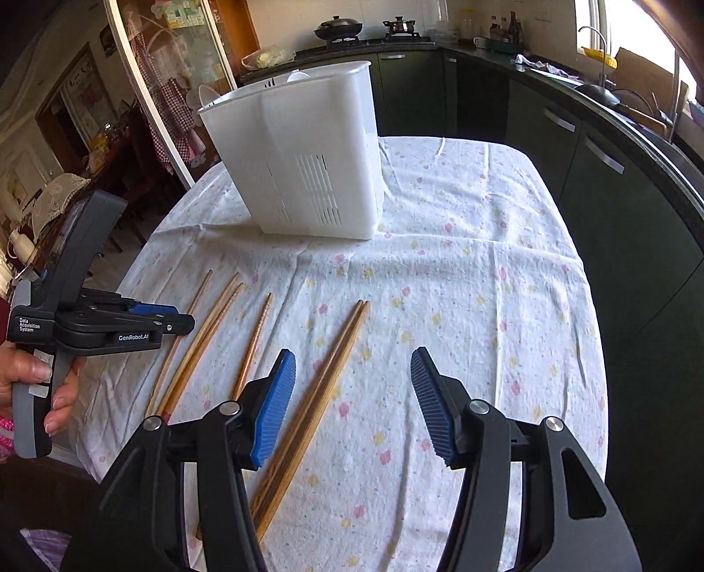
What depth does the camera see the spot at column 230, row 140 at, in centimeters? 18.6
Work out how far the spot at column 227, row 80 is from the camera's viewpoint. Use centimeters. 115.0
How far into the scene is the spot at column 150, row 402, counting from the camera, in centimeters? 19.1
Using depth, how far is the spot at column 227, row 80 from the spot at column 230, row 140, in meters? 1.637
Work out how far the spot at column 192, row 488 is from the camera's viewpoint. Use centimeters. 14.2
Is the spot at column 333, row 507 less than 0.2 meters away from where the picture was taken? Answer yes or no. yes
